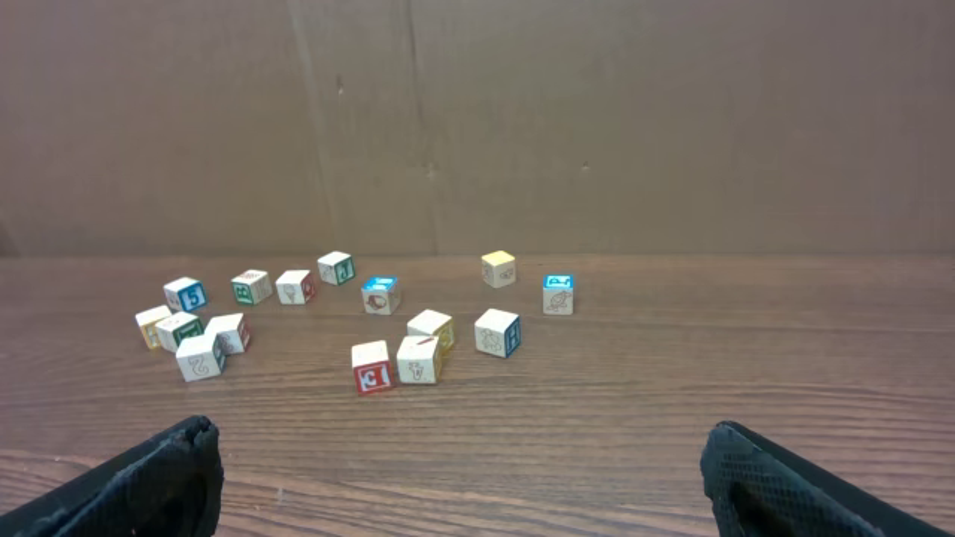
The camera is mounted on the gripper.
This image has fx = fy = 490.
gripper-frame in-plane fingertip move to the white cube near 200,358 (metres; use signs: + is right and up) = -0.247, -0.183
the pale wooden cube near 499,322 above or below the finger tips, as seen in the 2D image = above
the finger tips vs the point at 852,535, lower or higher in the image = higher
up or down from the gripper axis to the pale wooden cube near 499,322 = down
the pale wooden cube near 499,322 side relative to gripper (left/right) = right
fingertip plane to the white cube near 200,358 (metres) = 0.285
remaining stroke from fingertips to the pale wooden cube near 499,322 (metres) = 0.301
